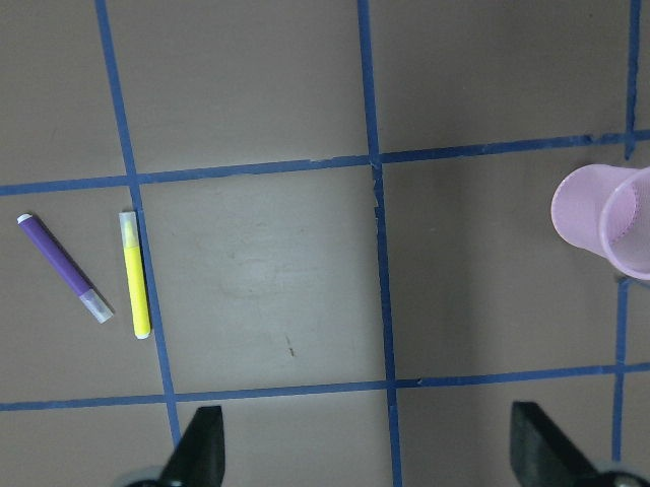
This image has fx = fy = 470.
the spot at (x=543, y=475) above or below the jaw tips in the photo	Below
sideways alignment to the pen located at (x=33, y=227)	Left by 31.0 centimeters
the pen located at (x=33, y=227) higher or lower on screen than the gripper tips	Higher
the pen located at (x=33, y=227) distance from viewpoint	47.0 centimeters
